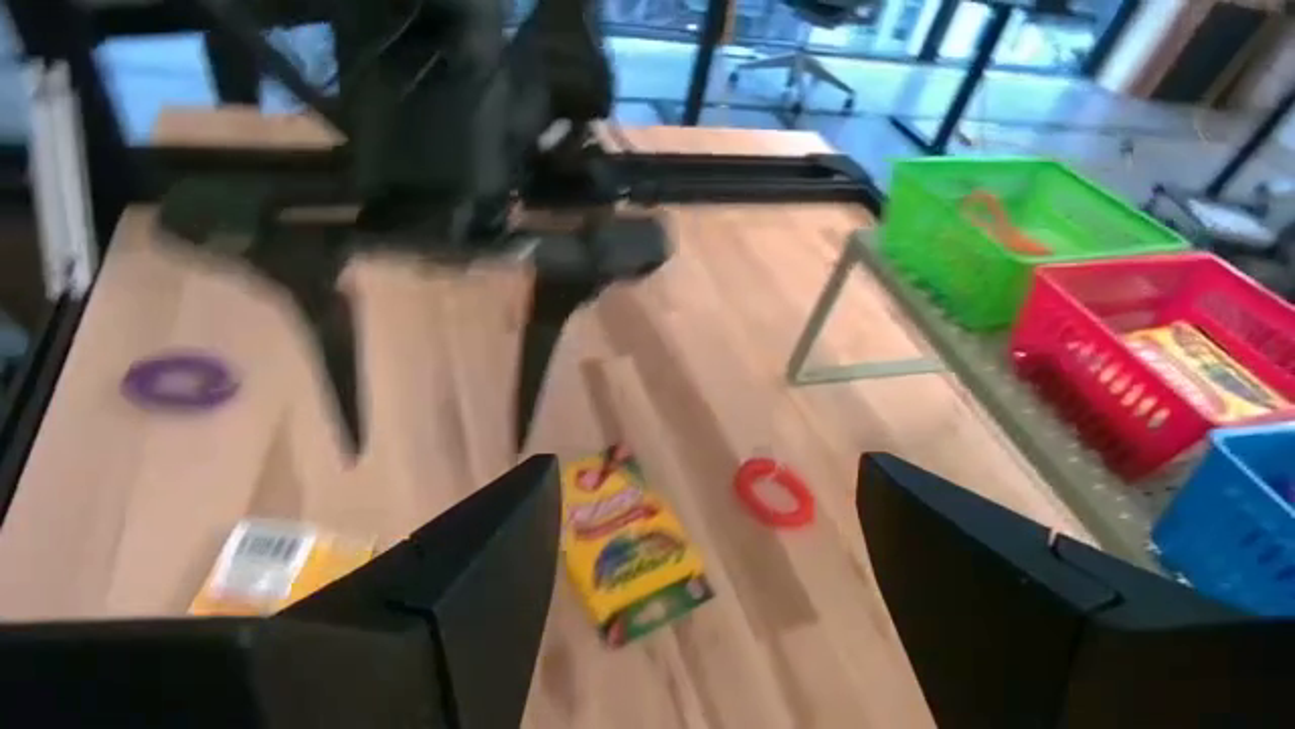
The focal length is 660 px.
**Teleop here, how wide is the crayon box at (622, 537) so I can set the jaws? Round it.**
7 centimetres

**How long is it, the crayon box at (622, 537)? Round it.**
11 centimetres

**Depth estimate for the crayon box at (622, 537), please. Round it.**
38 centimetres

